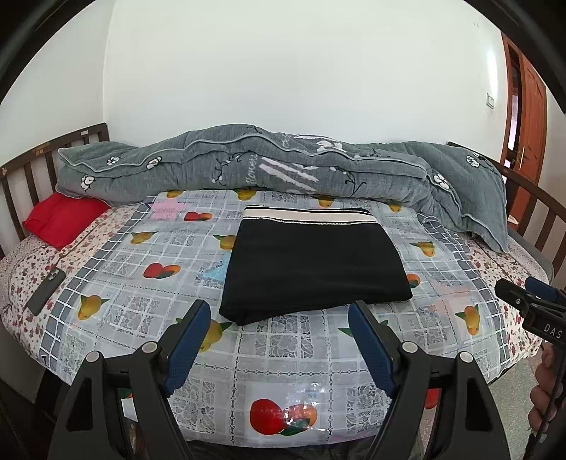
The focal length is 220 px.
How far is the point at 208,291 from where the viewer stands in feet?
1.154

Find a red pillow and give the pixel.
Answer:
(60, 219)

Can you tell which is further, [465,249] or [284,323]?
[465,249]

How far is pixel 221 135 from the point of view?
0.654 m

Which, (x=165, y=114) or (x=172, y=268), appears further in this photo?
(x=165, y=114)

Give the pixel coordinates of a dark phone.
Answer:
[46,289]

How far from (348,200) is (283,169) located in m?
0.234

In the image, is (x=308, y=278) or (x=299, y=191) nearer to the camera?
(x=308, y=278)

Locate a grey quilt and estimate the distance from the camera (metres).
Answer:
(283, 166), 0.615 metres

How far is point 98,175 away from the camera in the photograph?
0.563 metres

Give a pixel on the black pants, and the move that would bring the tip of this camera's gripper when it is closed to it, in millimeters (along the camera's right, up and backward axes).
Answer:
(311,262), offset (55, 6, -240)

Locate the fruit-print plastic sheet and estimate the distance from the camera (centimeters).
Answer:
[269,354], 26.5 centimeters

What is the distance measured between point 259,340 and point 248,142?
0.588 metres

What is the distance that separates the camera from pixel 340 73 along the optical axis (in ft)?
2.179

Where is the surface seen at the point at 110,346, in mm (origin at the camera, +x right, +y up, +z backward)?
(-260, -155, -233)

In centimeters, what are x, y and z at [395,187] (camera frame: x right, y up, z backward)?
(37.0, 18.6, -60.7)

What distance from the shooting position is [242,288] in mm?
319

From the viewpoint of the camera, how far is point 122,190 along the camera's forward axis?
23.94 inches

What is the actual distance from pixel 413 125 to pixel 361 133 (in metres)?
0.276

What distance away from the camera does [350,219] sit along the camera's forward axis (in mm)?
470

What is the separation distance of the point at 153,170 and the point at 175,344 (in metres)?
0.751

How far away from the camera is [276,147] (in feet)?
2.068
